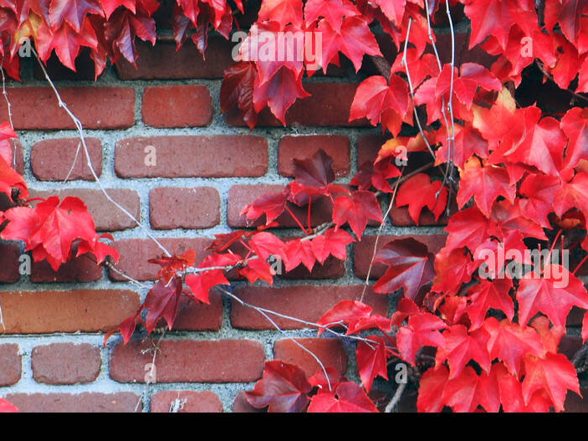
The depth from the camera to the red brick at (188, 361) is 1.69 m.
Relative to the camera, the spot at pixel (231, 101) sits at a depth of 1.68 m.
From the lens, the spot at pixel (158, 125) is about 1.71 m away.
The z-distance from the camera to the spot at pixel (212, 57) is 1.71 m.
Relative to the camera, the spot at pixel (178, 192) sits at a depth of 1.70 m.
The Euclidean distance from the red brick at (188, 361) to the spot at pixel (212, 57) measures 0.43 m.
